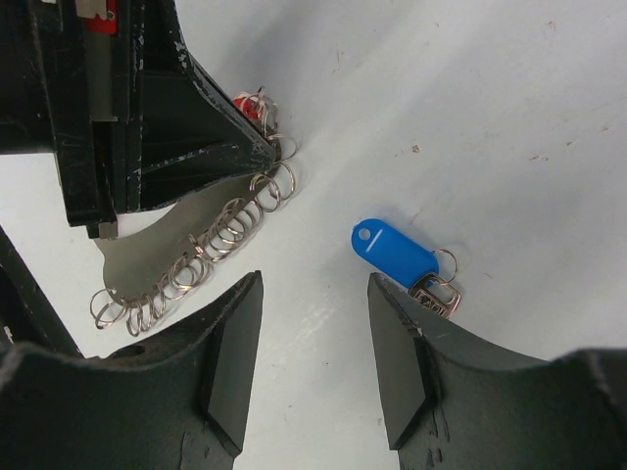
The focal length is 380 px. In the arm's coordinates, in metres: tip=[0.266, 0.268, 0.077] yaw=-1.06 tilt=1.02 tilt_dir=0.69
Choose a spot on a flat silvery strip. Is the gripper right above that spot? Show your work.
Flat silvery strip: at (147, 258)
Where the gripper would land: (349, 280)
Offset right in the picture ≈ -0.131 m
Offset up in the picture ≈ 0.015 m
Picture right, in the arm's axes = (cos(yaw), sin(yaw)) = (cos(-1.06), sin(-1.06)) = (0.489, -0.872)
Picture up, in the arm's axes = (-sin(yaw), cos(yaw)) = (0.872, 0.489)
Move = offset right × picture right + offset up × picture up = -0.131 × (0.489, -0.872) + 0.015 × (0.872, 0.489) = (-0.051, 0.122) m
Goal = tip + move = (0.266, 0.268) + (-0.051, 0.122) = (0.215, 0.390) m
Distance to move = √((-0.051)² + 0.122²) = 0.132 m
Lined up (within 0.02 m)? 0.132 ≥ 0.02, so no
